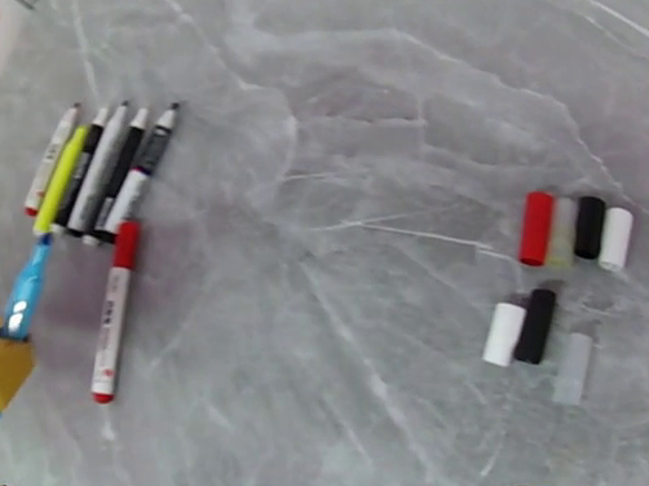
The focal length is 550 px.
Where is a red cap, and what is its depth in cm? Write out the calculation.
Pixel: (129, 230)
Edge pixels: (123, 267), (130, 221)
Size in pixels = sqrt((130 - 123)**2 + (267 - 221)**2) = 47 px
True size ~ 3.8 cm
Distance = focal length * true size / size in pixels = 550 * 3.8 / 47 = 44.5 cm
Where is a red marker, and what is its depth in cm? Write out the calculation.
Pixel: (104, 378)
Edge pixels: (100, 402), (129, 221)
Size in pixels = sqrt((129 - 100)**2 + (402 - 221)**2) = 183 px
True size ~ 14.6 cm
Distance = focal length * true size / size in pixels = 550 * 14.6 / 183 = 43.9 cm
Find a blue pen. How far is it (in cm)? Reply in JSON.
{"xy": [25, 295], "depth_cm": 28.2}
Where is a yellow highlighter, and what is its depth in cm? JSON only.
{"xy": [69, 159], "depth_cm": 51.9}
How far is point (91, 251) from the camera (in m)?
0.47
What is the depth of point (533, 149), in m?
0.29
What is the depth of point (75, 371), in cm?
44.0
